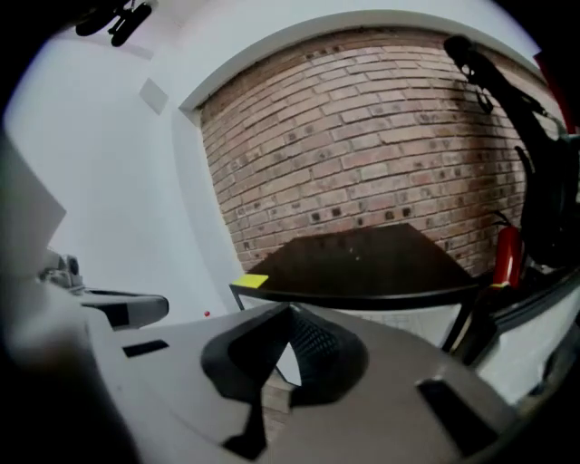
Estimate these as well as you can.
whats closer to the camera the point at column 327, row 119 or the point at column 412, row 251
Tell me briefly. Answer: Looks like the point at column 412, row 251.
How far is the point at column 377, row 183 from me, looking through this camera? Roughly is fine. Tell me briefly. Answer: Looks like 0.45 m.
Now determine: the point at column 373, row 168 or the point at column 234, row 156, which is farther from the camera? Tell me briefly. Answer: the point at column 234, row 156
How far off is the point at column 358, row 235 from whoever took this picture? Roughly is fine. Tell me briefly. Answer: 0.39 m from the camera.
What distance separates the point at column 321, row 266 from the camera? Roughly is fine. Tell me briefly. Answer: The depth is 0.26 m.
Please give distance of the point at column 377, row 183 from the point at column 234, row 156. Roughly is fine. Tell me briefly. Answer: That's roughly 0.66 m.
